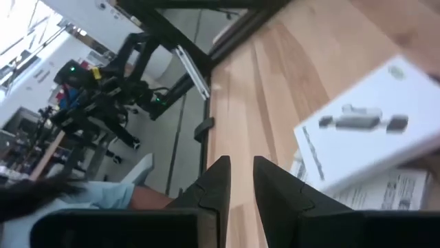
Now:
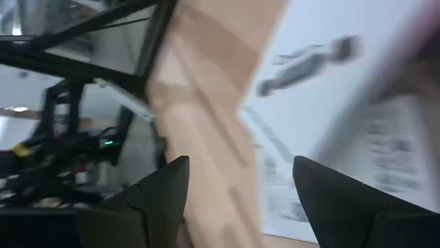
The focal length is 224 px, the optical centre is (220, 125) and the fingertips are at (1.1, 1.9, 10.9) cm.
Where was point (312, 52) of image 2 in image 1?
[377, 115]
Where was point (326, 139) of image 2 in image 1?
[355, 175]
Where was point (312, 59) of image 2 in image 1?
[374, 119]
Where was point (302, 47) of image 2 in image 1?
[369, 106]
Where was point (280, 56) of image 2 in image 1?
[348, 106]
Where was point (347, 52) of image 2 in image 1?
[399, 127]
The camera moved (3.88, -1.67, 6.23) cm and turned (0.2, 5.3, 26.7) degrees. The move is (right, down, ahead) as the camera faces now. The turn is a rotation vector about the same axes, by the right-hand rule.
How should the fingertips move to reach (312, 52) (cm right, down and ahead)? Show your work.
Same point in image 1: (377, 115)
Lens distortion: small, but the shift is too small to rely on once the turn is undone
Estimated depth ~ 13.0 cm
Right of the camera = (x - centre x) * depth / focal length = (312 - 220) * 13.0 / 224 = 5.3 cm
Down from the camera = (y - centre y) * depth / focal length = (52 - 125) * 13.0 / 224 = -4.2 cm
From the fingertips = (right, down, depth) - fingertips = (5.3, -4.2, 13.0) - (1.1, 1.9, 10.9) = (4.2, -6.1, 2.1) cm
Would the fingertips close on that exact spot? no
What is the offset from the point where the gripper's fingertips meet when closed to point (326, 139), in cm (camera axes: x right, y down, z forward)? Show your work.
Same point in image 1: (355, 175)
Lens distortion: small
Without the rotation = (355, 175) rotated by (-0.2, -5.3, -26.7) degrees = (336, 115)
Parallax in y = 115 - 139 = -24 px
Pixels from centre = 115 - 125 = -10 px
Depth = (focal length * move down - pixels from centre * move ahead) / parallax = (224 * (-1.67) - (-10) * 6.23) / (-24) = (-374.08 - (-62.3)) / (-24) = -311.78 / (-24) = 13.0 cm
Right of the camera = (x - centre x) * depth / focal length = (326 - 220) * 13.0 / 224 = 6.2 cm
Down from the camera = (y - centre y) * depth / focal length = (139 - 125) * 13.0 / 224 = 0.8 cm
From the fingertips = (right, down, depth) - fingertips = (6.2, 0.8, 13.0) - (1.1, 1.9, 10.9) = (5.1, -1.1, 2.1) cm
Would the fingertips close on that exact spot? no
